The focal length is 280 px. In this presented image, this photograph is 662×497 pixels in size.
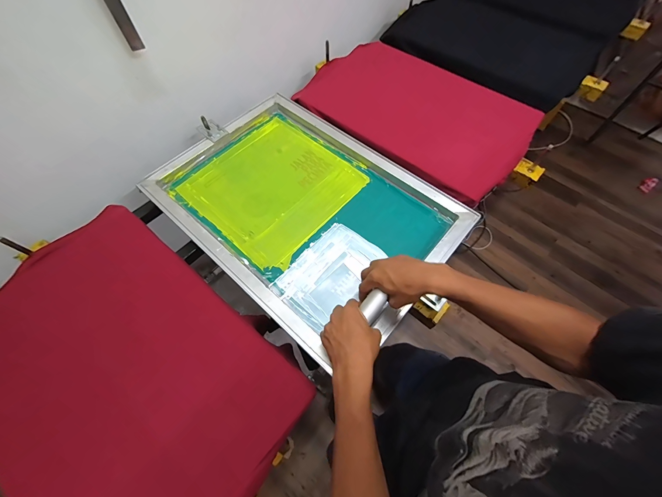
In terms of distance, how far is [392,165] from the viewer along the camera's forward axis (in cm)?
71.0

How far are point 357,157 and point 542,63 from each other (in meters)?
1.168

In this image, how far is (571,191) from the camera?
1.778 meters

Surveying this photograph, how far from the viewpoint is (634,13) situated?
4.810ft

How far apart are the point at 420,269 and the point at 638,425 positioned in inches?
9.78

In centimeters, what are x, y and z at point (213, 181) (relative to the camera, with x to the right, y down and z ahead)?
(-29.5, -16.8, 71.4)

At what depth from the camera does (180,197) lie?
699mm

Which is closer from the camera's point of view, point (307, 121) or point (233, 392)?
point (233, 392)

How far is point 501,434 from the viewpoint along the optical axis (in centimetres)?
25.9

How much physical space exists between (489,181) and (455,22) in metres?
1.043

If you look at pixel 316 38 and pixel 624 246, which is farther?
pixel 624 246

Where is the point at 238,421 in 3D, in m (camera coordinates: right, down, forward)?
(-0.175, 0.326, 0.535)

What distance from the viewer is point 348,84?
3.210 ft

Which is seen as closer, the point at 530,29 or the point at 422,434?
the point at 422,434

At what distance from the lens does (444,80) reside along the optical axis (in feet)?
2.845

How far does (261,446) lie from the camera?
0.521 meters

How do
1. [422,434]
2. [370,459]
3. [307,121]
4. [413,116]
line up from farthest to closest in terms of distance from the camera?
[413,116]
[307,121]
[422,434]
[370,459]

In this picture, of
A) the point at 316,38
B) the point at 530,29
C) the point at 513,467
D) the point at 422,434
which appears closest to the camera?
the point at 513,467

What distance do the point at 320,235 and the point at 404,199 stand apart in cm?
22.6

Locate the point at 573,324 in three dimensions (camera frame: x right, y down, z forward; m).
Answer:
(0.296, 0.093, 0.346)

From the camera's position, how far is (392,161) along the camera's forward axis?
720 millimetres

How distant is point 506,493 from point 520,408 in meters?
0.090

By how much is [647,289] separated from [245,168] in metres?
2.080
